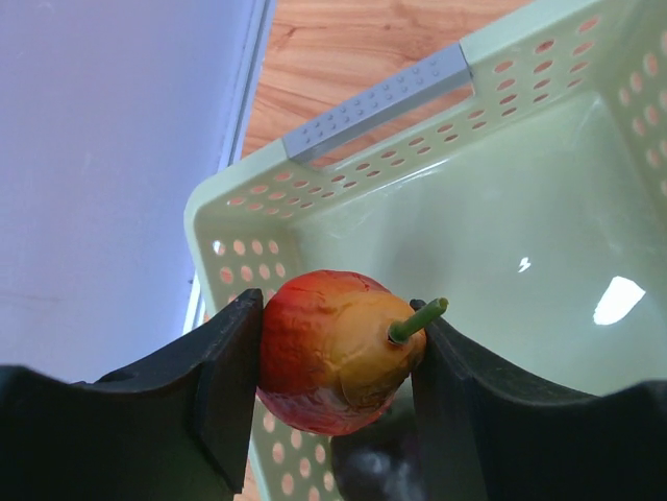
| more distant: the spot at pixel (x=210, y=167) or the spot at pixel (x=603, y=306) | the spot at pixel (x=210, y=167) |
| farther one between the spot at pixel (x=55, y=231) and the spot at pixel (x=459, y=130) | the spot at pixel (x=55, y=231) |
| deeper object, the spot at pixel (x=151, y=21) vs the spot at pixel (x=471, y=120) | the spot at pixel (x=151, y=21) |
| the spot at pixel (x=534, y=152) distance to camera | 0.210 meters |
